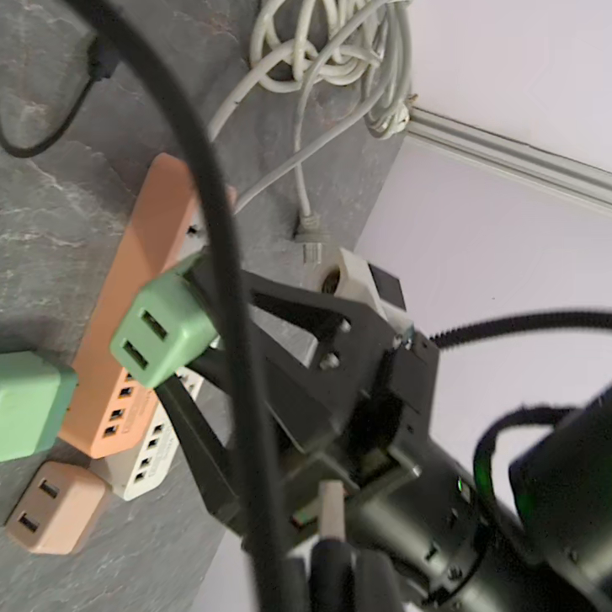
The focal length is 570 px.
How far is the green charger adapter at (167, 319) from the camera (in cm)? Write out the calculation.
Actual size ≈ 3.0 cm
Opposite edges: (143, 288), (196, 357)
Size in pixels = √((196 − 143)² + (357 − 288)²) = 87 px
Depth = focal length × actual size ÷ size in pixels = 570 × 3.0 ÷ 87 = 19.7 cm
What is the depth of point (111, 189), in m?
0.290
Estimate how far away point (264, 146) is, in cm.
42.3
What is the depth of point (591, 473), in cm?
18.6
